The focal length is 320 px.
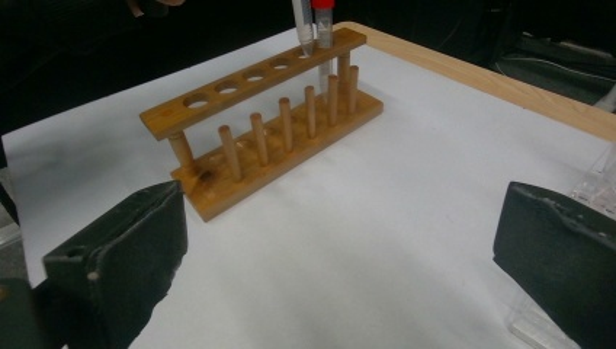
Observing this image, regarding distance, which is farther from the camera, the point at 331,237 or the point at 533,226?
the point at 331,237

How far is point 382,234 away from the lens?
0.264 meters

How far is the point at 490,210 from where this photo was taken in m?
0.274

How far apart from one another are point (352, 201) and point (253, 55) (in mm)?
344

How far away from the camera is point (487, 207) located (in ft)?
0.905

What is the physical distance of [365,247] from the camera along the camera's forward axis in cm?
25.6

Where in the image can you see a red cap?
[323, 3]

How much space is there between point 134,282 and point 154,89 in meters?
0.463

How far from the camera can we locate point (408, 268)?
0.790ft

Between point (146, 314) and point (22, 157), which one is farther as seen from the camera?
point (22, 157)

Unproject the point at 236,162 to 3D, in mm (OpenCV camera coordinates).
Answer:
(-63, -10, 279)

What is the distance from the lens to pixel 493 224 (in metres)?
0.263

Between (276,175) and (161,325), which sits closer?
(161,325)

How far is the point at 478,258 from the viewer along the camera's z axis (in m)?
0.243

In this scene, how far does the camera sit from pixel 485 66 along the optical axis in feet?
5.184

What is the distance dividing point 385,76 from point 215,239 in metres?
0.321

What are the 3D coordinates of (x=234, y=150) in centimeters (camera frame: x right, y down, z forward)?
(-6.2, -2.0, 27.1)

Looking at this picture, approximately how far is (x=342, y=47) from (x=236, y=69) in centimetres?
22.5
